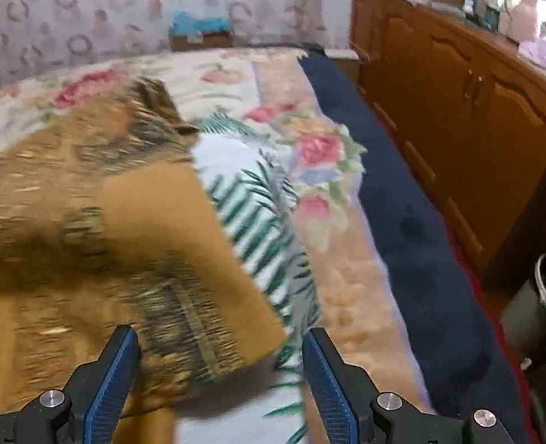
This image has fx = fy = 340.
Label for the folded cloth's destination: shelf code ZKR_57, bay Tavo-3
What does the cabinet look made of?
Polished wood
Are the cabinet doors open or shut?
The cabinet doors in view look shut.
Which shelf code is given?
ZKR_57
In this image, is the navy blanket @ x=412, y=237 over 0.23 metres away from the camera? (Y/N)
Y
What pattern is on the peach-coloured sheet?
It has a floral pattern with pink flowers and green leaves.
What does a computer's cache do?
It keeps frequently used data close at hand so it can be accessed faster.
